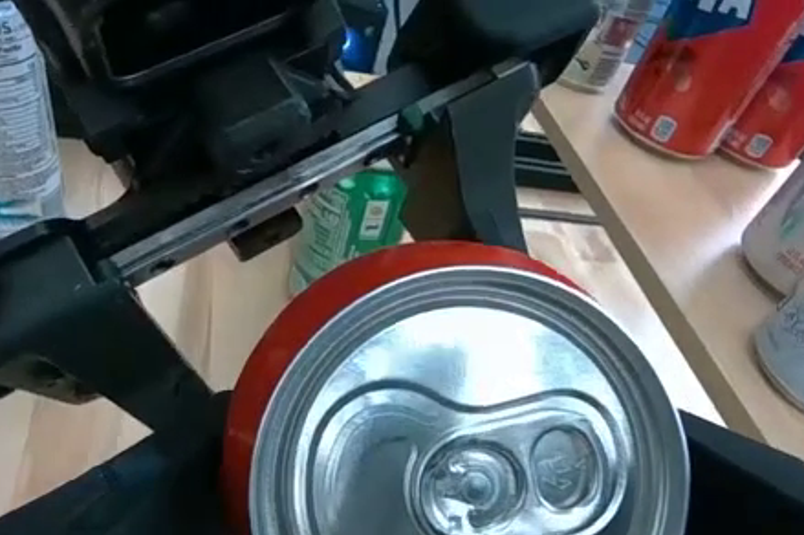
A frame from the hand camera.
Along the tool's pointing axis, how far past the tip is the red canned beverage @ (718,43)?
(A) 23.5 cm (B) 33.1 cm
(A) 23.5 cm
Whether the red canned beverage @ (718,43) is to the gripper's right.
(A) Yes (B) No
(A) Yes
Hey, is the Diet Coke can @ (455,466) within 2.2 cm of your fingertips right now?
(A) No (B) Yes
(A) No
